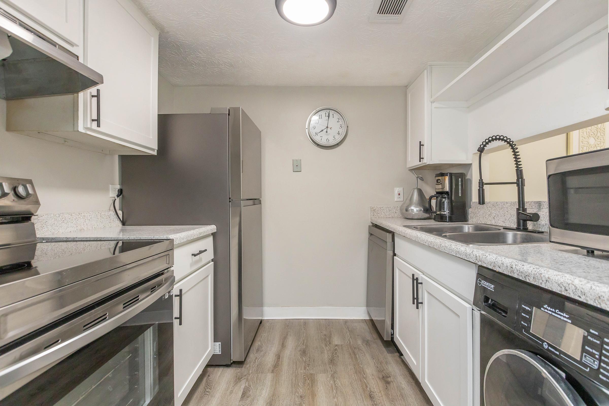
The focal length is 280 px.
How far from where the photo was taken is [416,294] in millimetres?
1526

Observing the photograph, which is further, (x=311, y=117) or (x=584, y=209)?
(x=311, y=117)

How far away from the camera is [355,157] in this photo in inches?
103

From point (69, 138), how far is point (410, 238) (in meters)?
1.86

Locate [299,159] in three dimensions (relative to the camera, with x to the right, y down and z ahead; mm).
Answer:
(-49, -407, 2598)

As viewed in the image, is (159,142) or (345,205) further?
(345,205)

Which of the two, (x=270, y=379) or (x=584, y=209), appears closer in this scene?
(x=584, y=209)

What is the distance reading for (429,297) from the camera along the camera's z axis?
53.8 inches

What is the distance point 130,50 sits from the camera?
1.43 meters

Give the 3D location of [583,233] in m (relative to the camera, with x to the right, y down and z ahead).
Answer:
(0.79, 0.09, 0.79)

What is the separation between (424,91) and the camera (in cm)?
218

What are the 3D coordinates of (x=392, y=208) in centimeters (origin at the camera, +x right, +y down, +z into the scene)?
(83, 5, 261)

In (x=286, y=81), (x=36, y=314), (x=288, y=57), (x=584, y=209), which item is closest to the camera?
(x=36, y=314)

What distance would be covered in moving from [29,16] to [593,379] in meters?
1.79

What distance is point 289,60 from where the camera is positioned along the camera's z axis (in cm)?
209

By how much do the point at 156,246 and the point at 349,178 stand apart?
6.14ft

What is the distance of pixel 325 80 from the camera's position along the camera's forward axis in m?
2.46

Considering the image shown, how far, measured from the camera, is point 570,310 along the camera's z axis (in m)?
0.60

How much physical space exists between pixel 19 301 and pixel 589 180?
1.44 m

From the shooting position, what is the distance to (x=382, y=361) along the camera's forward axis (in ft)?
6.18

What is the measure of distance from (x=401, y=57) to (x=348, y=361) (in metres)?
2.21

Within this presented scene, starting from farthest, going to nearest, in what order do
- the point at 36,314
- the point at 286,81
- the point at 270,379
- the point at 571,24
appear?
the point at 286,81
the point at 270,379
the point at 571,24
the point at 36,314

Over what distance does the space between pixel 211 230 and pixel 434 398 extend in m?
1.44
